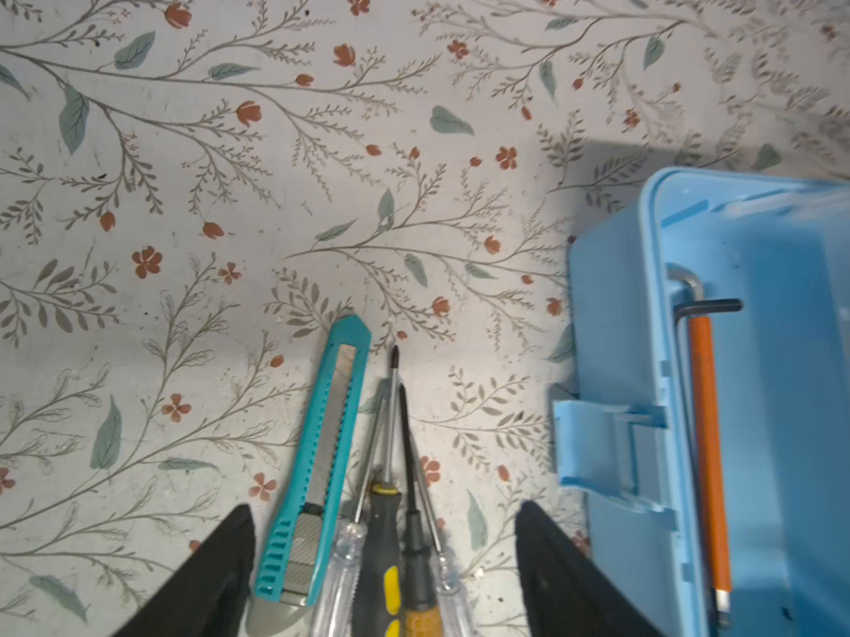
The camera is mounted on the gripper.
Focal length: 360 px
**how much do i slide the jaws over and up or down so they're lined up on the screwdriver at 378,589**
left by 0.1 cm and down by 10.7 cm

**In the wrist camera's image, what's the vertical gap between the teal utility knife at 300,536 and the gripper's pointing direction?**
down by 8.9 cm

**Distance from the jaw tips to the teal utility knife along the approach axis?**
roughly 5.7 cm

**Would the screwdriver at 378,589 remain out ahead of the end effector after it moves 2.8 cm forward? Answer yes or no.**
yes

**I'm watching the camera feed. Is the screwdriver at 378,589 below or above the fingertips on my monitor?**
below

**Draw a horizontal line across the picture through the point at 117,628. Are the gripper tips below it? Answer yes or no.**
no

